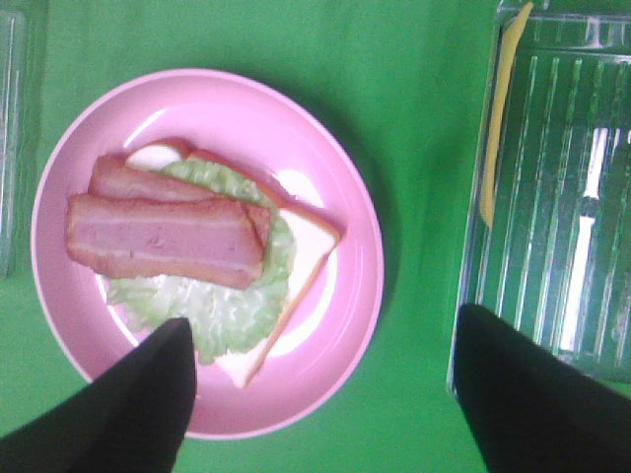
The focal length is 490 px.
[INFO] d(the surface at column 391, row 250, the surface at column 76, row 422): 9 inches
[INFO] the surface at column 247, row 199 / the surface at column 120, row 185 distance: 3 inches
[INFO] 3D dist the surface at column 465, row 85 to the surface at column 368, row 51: 2 inches
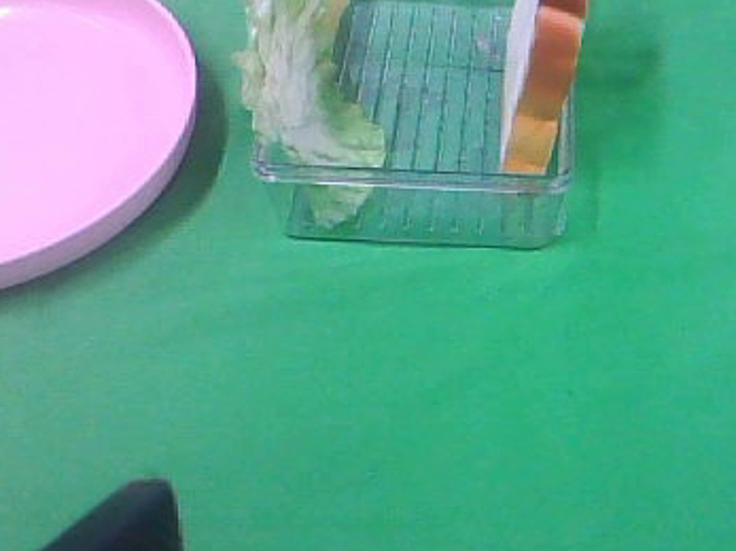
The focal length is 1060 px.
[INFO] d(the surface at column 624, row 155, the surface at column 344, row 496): 8 inches
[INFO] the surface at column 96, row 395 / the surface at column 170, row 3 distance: 10 inches
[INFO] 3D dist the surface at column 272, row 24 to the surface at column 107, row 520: 14 inches
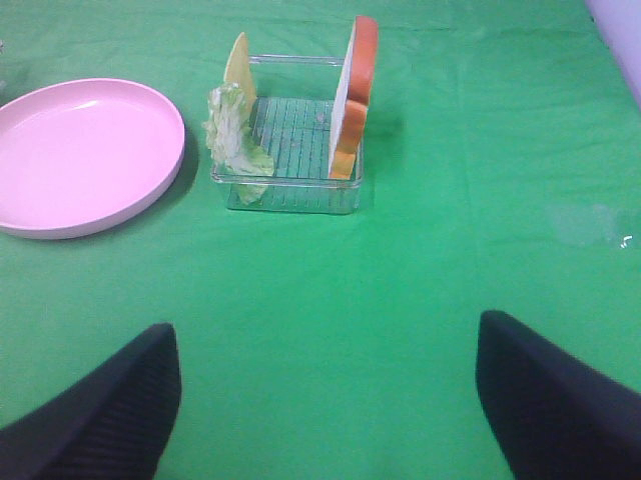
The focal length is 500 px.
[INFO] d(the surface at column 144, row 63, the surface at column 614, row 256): 21 inches
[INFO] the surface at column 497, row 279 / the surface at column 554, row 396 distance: 14 inches
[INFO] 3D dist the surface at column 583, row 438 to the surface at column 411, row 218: 15 inches
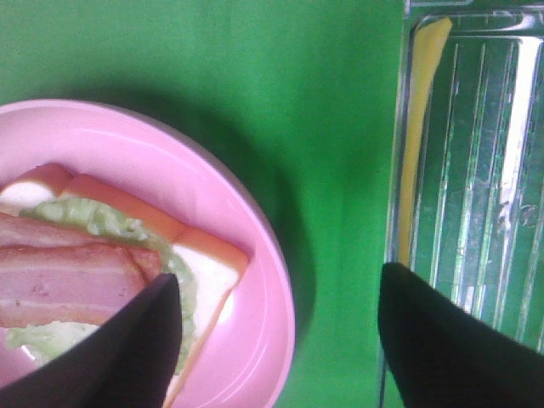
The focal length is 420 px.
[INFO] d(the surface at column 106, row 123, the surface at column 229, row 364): 6 inches
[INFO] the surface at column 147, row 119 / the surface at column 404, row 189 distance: 5 inches
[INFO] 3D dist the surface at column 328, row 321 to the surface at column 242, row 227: 3 inches
